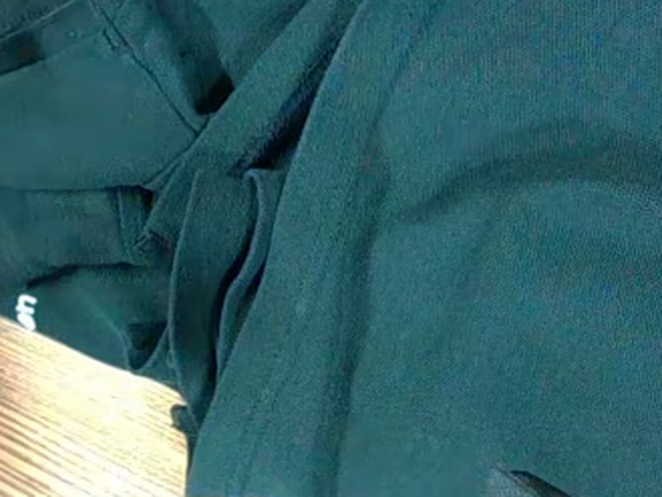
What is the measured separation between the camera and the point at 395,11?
0.659 ft

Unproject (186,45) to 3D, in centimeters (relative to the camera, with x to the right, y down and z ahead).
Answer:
(-5.0, -6.9, 21.8)

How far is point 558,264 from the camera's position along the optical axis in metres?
0.21

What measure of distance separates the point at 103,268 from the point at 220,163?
0.07 m

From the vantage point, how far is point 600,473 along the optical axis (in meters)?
0.21

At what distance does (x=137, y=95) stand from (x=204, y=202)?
4.4 centimetres

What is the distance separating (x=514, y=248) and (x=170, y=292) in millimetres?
109

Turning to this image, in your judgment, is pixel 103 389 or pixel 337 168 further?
pixel 103 389

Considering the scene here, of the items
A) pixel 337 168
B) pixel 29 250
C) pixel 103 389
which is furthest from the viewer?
pixel 103 389

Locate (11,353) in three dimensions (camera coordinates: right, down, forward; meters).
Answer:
(-0.149, 0.049, 0.284)

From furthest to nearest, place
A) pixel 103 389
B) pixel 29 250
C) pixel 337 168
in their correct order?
pixel 103 389, pixel 29 250, pixel 337 168

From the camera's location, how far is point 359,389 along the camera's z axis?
226mm

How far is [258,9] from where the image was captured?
219 millimetres

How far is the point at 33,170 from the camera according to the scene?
227 millimetres

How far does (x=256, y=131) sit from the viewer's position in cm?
20.9

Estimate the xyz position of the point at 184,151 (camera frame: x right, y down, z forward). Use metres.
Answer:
(-0.049, -0.032, 0.213)

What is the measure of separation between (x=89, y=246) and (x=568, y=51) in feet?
0.55

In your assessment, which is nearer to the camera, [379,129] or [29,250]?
[379,129]

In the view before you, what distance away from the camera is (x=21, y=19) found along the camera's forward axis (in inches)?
8.51

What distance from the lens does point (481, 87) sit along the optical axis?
0.21 m

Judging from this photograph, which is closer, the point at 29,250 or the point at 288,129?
the point at 288,129

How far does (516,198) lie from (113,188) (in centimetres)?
13.2

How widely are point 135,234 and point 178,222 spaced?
0.79 inches
